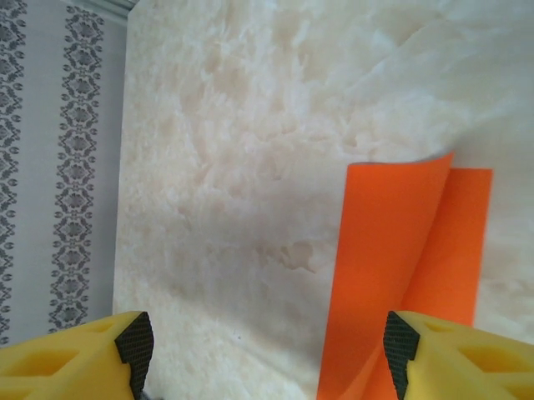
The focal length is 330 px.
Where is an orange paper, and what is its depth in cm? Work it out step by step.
Pixel: (414, 217)
Edge pixels: (335, 270), (476, 289)
Apparent size = √((476 − 335)² + (289 − 270)²) = 142 px
Physical size ≈ 9.8 cm
Depth = focal length × physical size ÷ apparent size = 330 × 9.8 ÷ 142 = 22.8 cm
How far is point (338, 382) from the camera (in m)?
0.258
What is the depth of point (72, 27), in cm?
66.5
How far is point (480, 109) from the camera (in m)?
0.191
